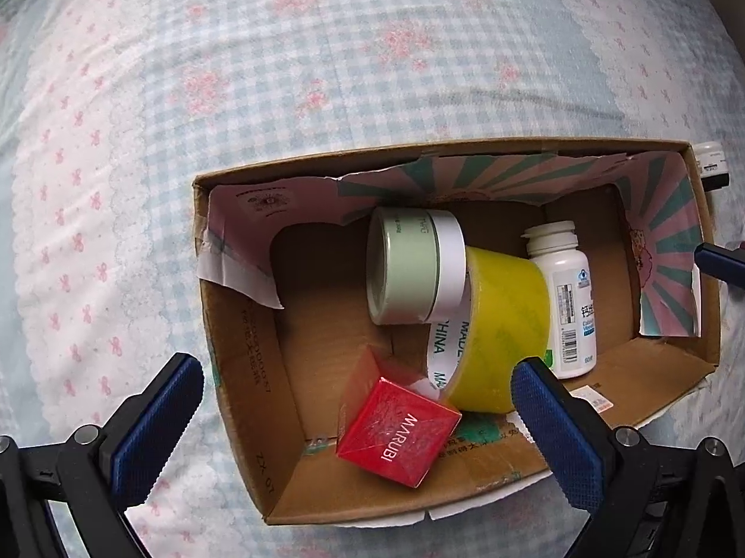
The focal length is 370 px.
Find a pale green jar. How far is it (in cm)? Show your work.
Location: (406, 265)
Edges: (416, 208), (416, 324)
Apparent size = 324 - 208 = 116 px
True size ≈ 6.3 cm
Distance from the camera = focal length × true size / apparent size = 370 × 6.3 / 116 = 20.1 cm
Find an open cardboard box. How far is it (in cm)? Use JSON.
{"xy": [240, 366], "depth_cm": 16.4}
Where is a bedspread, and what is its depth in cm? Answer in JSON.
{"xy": [181, 69], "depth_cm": 25.8}
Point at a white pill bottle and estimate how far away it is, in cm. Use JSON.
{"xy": [566, 300], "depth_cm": 20.8}
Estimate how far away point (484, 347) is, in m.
0.165
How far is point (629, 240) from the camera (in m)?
0.251
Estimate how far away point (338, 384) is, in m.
0.237
